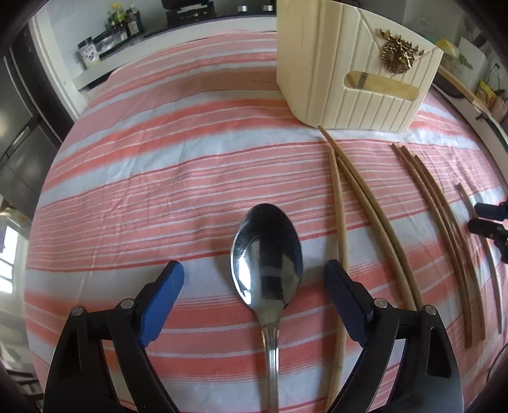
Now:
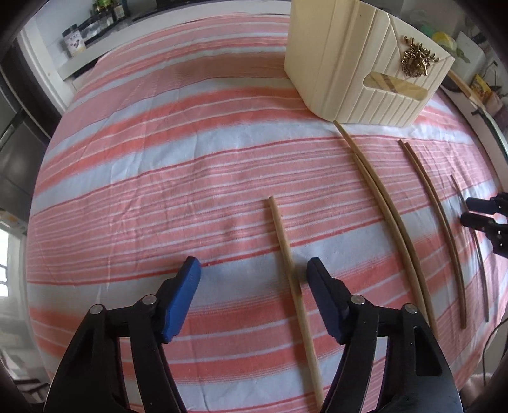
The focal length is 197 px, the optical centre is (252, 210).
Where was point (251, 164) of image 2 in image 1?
[230, 168]
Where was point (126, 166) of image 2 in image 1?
[121, 169]
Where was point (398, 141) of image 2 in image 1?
[392, 146]
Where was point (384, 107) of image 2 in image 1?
[372, 110]
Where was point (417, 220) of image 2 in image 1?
[411, 226]
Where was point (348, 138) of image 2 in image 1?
[333, 142]
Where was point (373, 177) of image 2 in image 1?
[358, 180]
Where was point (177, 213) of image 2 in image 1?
[157, 211]
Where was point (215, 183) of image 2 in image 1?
[193, 185]
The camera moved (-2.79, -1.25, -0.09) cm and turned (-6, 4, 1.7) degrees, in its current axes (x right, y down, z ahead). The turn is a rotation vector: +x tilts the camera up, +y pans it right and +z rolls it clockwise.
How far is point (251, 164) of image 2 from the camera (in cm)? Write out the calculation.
In image 1: (230, 168)
Lens distortion: small
Corrected for the turn = (230, 168) rotated by (6, -4, -1.7) degrees = (213, 146)
Shift in x = 213 − 251 = -38 px
Pixels from centre = 213 − 252 = -39 px
Depth = (focal length × move right − pixels from centre × move ahead) ÷ shift = (197 × (-2.79) − (-39) × (-0.09)) ÷ (-38) = (-549.63 − 3.51) ÷ (-38) = -553.14 ÷ (-38) = 14.6 cm
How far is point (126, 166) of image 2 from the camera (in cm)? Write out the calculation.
In image 1: (121, 169)
Lens distortion: too large to triangulate
Estimated depth ≈ 14.2 cm
